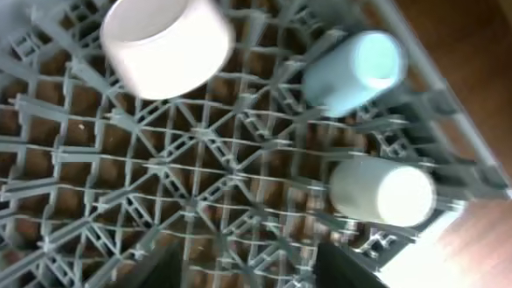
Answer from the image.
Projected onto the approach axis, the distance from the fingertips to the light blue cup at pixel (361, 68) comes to 0.199 metres.
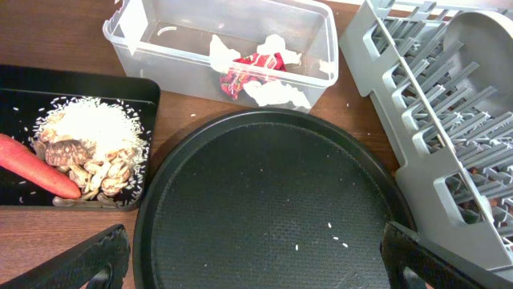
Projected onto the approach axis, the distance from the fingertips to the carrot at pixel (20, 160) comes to 0.176 metres.
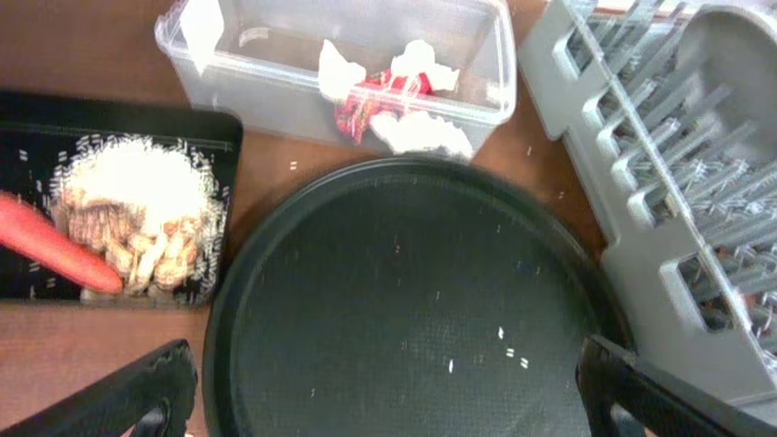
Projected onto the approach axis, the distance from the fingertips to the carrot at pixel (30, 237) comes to 0.176 metres.
